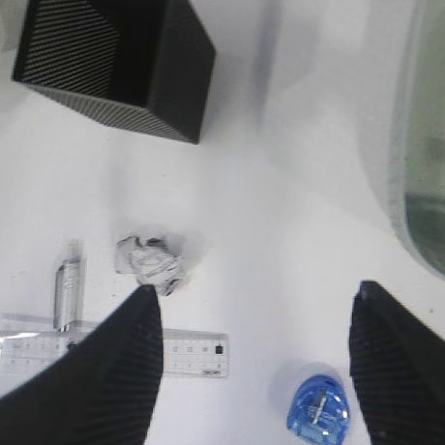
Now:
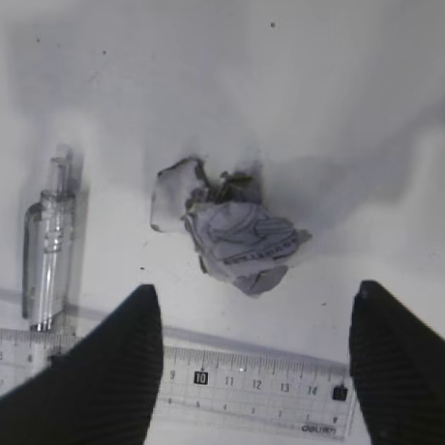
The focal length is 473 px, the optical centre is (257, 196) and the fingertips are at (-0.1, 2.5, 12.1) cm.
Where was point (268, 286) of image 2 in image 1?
[171, 290]
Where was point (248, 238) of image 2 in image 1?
[154, 261]
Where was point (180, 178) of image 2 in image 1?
[128, 245]
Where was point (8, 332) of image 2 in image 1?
[46, 333]
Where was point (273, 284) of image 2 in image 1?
[173, 289]
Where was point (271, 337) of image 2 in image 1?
[179, 321]
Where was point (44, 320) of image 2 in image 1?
[65, 325]
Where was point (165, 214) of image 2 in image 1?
[122, 264]
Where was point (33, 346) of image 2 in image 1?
[59, 340]
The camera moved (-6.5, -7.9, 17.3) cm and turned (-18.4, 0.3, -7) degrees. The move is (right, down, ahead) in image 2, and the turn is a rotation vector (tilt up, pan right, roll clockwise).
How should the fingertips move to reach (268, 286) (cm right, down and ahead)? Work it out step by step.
Match in image 1: (171, 290)
Lens distortion: small
Without the rotation = (171, 290) rotated by (18.4, -0.3, 7) degrees = (168, 126)
Parallax in y = 126 - 286 = -160 px
Pixels from centre = 126 - 196 = -70 px
Depth = (focal length * move down - pixels from centre * move ahead) / parallax = (473 * (-7.9) - (-70) * 17.3) / (-160) = (-3736.7 - (-1211)) / (-160) = -2525.7 / (-160) = 15.8 cm
Right of the camera = (x - centre x) * depth / focal length = (268 - 257) * 15.8 / 473 = 0.4 cm
Down from the camera = (y - centre y) * depth / focal length = (286 - 196) * 15.8 / 473 = 3.0 cm
Offset = (right, down, depth) - fingertips = (0.4, 3.0, 15.8) - (-0.1, 2.5, 12.1) = (0.5, 0.5, 3.7) cm
Between the fingers? no
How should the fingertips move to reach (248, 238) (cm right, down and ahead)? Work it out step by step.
Match in image 1: (154, 261)
Lens distortion: small
Without the rotation = (154, 261) rotated by (18.4, -0.3, 7) degrees = (152, 95)
Parallax in y = 95 - 238 = -143 px
Pixels from centre = 95 - 196 = -101 px
Depth = (focal length * move down - pixels from centre * move ahead) / parallax = (473 * (-7.9) - (-101) * 17.3) / (-143) = (-3736.7 - (-1747.3)) / (-143) = -1989.4 / (-143) = 13.9 cm
Right of the camera = (x - centre x) * depth / focal length = (248 - 257) * 13.9 / 473 = -0.3 cm
Down from the camera = (y - centre y) * depth / focal length = (238 - 196) * 13.9 / 473 = 1.2 cm
Offset = (right, down, depth) - fingertips = (-0.3, 1.2, 13.9) - (-0.1, 2.5, 12.1) = (-0.2, -1.3, 1.8) cm
Between the fingers? no
